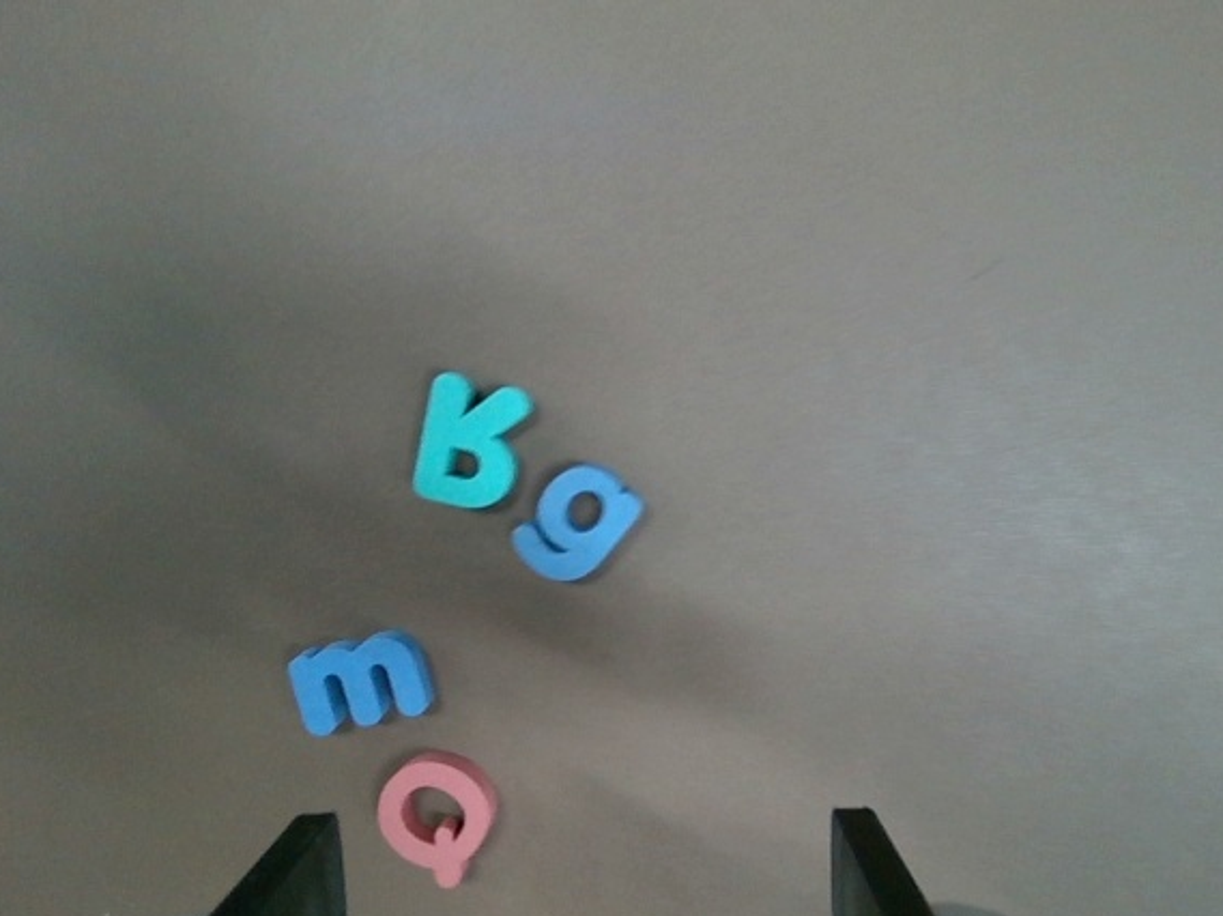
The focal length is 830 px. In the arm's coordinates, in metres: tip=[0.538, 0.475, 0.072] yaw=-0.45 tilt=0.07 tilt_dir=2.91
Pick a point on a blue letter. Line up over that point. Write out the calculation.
Blue letter: at (555, 547)
Going straight down, the gripper lands at: (620, 695)
Offset right in the picture ~ -0.017 m
Offset up in the picture ~ 0.044 m
Picture right, in the arm's axes = (cos(yaw), sin(yaw)) = (cos(-0.45), sin(-0.45)) = (0.900, -0.435)
Picture up, in the arm's axes = (-sin(yaw), cos(yaw)) = (0.435, 0.900)
Move = offset right * picture right + offset up * picture up = -0.017 * (0.900, -0.435) + 0.044 * (0.435, 0.900) = (0.004, 0.047) m
New position = tip + move = (0.538, 0.475) + (0.004, 0.047) = (0.542, 0.522) m
Distance to move = sqrt(0.004**2 + 0.047**2) = 0.047 m
Lined up before moving (within 0.02 m)? 0.047 >= 0.02, so no
